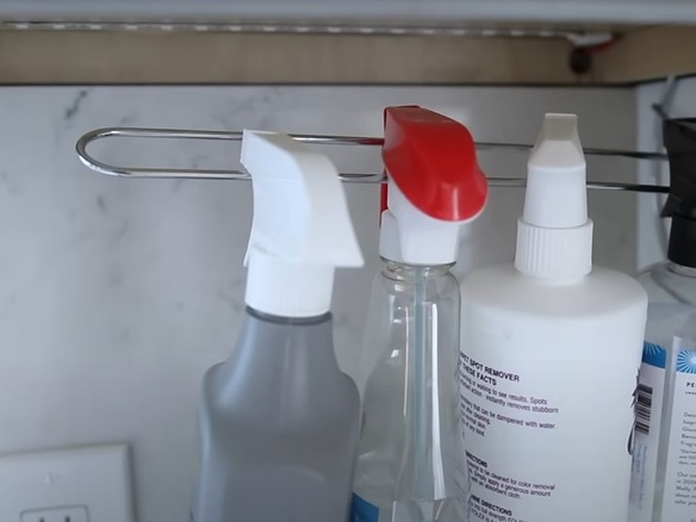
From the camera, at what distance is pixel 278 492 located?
32 centimetres

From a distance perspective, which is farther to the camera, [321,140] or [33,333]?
[33,333]

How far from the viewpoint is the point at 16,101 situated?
0.45 m

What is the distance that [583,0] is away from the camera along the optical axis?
0.27 m

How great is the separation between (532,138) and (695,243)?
0.51 ft

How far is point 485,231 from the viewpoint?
0.51 metres

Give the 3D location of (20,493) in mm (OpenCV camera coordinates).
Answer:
(-191, 136, 472)

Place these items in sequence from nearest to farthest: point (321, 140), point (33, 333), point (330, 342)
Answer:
point (330, 342) < point (321, 140) < point (33, 333)

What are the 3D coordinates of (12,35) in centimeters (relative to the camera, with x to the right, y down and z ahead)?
(-19, -13, 46)

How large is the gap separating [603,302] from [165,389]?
10.7 inches

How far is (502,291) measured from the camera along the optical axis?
0.37 meters

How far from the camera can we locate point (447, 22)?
462mm

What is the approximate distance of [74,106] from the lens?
459mm

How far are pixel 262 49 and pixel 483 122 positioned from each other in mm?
144

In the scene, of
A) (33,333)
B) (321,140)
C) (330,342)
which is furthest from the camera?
(33,333)

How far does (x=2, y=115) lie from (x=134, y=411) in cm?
19

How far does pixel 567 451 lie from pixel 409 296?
0.10 meters

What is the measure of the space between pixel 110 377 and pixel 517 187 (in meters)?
0.28

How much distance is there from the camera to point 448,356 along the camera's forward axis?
37cm

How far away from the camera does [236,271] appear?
489 millimetres

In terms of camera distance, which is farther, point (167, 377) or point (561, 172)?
point (167, 377)

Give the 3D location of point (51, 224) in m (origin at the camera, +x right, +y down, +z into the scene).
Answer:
(-0.17, -0.02, 0.47)
